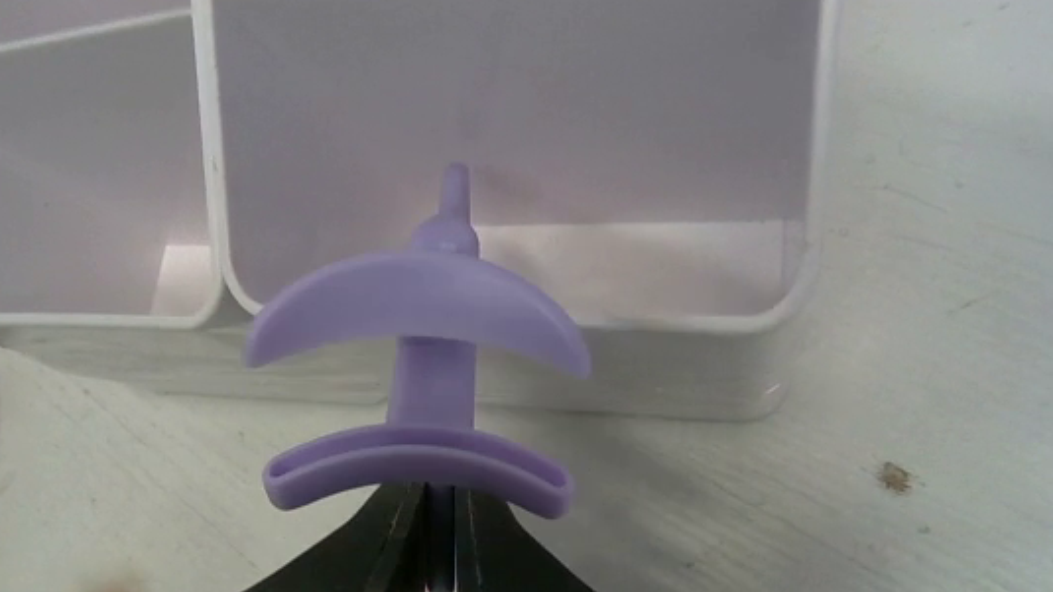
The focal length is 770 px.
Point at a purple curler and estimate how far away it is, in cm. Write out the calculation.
Location: (432, 296)
Edge pixels: (251, 333), (583, 343)
Span in the image = √((583 − 251)² + (343 − 333)²) = 332 px
True span ≈ 4.5 cm
Depth = focal length × true span ÷ span in the image = 770 × 4.5 ÷ 332 = 10.4 cm
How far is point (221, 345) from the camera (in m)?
0.150
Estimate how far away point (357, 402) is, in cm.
19.9
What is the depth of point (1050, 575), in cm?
14.1
